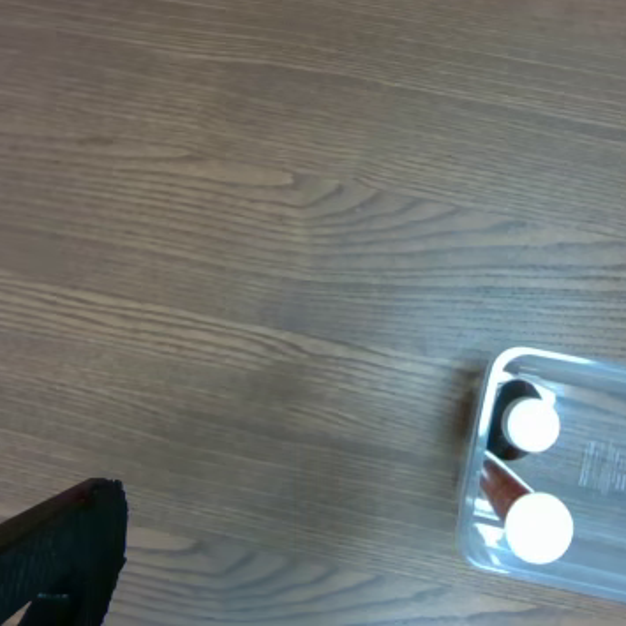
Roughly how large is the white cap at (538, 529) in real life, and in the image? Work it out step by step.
Actual span ≈ 3.5 cm
Opposite edges: (538, 492), (538, 563)
Span in pixels = 563 − 492 = 71 px
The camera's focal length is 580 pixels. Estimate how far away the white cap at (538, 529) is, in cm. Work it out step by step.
Depth = focal length × actual span / span in pixels = 580 × 3.5 / 71 = 28.6 cm
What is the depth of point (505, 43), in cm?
47.1
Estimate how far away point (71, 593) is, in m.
0.082
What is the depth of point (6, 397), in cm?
41.9
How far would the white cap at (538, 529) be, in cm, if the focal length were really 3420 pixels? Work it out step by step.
Depth = focal length × actual span / span in pixels = 3420 × 3.5 / 71 = 168.6 cm
